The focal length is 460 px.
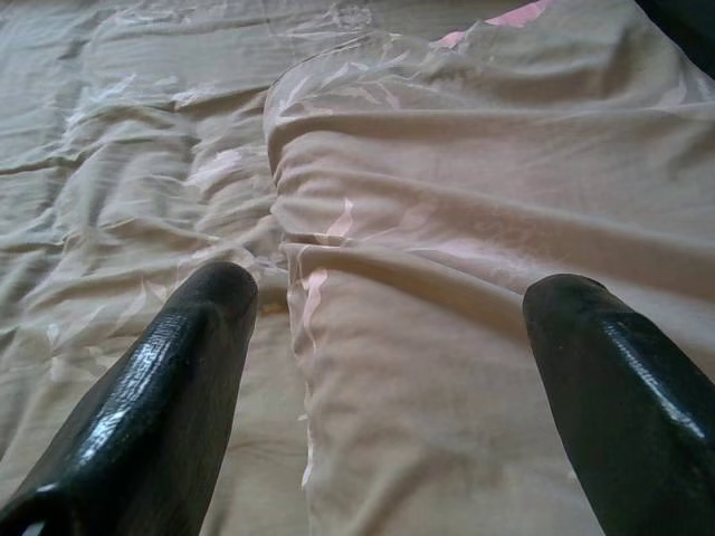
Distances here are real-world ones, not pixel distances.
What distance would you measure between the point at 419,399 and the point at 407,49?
33.2 centimetres

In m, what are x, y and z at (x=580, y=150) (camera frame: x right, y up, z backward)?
(0.154, 0.082, -0.310)

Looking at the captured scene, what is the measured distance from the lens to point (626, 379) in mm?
66

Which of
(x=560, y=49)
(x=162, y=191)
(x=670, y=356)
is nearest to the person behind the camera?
(x=670, y=356)

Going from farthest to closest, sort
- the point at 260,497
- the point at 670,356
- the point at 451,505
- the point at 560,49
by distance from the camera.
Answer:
1. the point at 560,49
2. the point at 260,497
3. the point at 451,505
4. the point at 670,356

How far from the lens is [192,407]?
2.58 inches

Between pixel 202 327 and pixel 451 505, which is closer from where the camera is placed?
pixel 202 327

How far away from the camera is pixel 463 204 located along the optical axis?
0.970 ft

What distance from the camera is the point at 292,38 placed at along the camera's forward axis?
661mm

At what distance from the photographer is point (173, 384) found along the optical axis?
0.062m

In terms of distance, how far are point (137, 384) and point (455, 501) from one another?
7.05 inches

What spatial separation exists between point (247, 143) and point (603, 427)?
518mm

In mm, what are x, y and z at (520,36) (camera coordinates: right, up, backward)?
(144, 209, -400)

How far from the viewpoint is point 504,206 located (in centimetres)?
28.9

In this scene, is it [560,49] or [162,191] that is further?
[162,191]

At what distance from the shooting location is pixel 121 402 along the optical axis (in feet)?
0.191

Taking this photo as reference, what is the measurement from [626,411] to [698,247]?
9.56 inches

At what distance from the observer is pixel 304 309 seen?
28.1 centimetres

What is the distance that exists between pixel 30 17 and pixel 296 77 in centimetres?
61.7

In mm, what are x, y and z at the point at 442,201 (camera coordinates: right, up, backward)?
(55, 44, -300)

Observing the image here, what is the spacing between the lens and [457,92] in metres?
0.370

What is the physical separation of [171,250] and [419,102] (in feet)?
0.878

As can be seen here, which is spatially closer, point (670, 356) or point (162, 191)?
point (670, 356)
